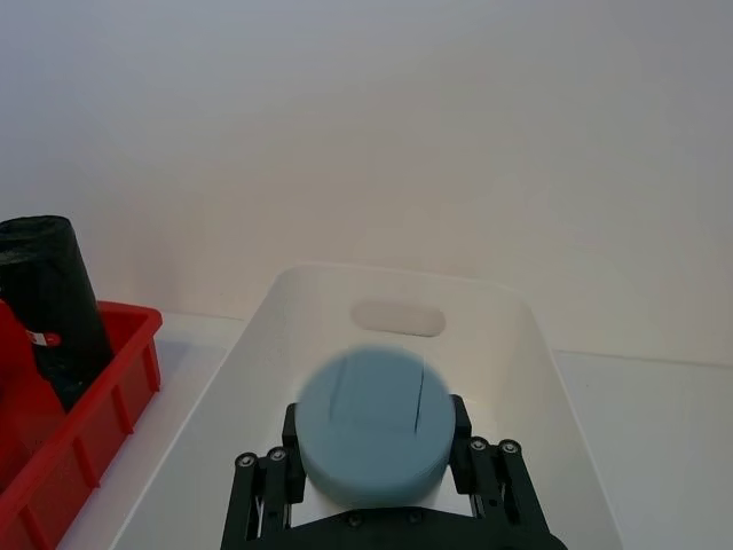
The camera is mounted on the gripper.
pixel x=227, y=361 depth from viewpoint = 25.9 cm
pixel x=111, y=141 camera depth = 39.8 cm
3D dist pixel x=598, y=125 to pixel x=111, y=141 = 41.3 cm
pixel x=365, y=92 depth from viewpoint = 35.9 cm
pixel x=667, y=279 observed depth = 41.5 cm
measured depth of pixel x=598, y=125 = 35.6 cm
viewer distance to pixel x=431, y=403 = 13.3 cm
